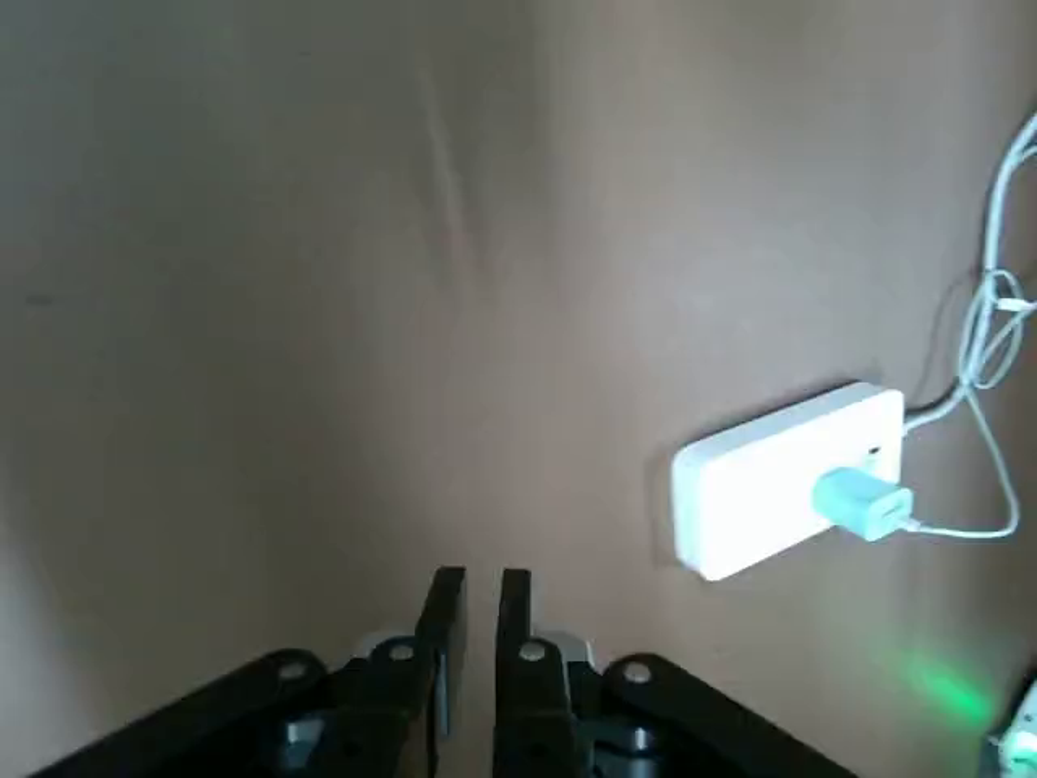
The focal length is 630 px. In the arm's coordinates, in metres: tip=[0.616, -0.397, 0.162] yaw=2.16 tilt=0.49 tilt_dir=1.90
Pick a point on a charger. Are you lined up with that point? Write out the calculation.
Charger: pixel (861, 501)
Going straight down, the gripper lands at: (351, 432)
Error right in the picture ≈ 0.299 m
Error up in the picture ≈ -0.075 m
Picture right, in the arm's axes = (cos(yaw), sin(yaw)) = (cos(2.16), sin(2.16)) = (-0.556, 0.831)
Picture up, in the arm's axes = (-sin(yaw), cos(yaw)) = (-0.831, -0.556)
Move = error right × picture right + error up × picture up = 0.299 × (-0.556, 0.831) + (-0.075) × (-0.831, -0.556) = (-0.104, 0.290) m
Goal = tip + move = (0.616, -0.397) + (-0.104, 0.290) = (0.512, -0.107) m
Distance to move = √((-0.104)² + 0.290²) = 0.308 m
Lined up (within 0.02 m)? 0.308 ≥ 0.02, so no
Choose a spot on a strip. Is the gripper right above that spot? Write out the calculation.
Strip: pixel (747, 495)
Going straight down, the gripper lands at: (351, 432)
Error right in the picture ≈ 0.233 m
Error up in the picture ≈ -0.068 m
Picture right, in the arm's axes = (cos(yaw), sin(yaw)) = (cos(2.16), sin(2.16)) = (-0.556, 0.831)
Picture up, in the arm's axes = (-sin(yaw), cos(yaw)) = (-0.831, -0.556)
Move = error right × picture right + error up × picture up = 0.233 × (-0.556, 0.831) + (-0.068) × (-0.831, -0.556) = (-0.073, 0.231) m
Goal = tip + move = (0.616, -0.397) + (-0.073, 0.231) = (0.543, -0.166) m
Distance to move = √((-0.073)² + 0.231²) = 0.242 m
Lined up (within 0.02 m)? 0.242 ≥ 0.02, so no
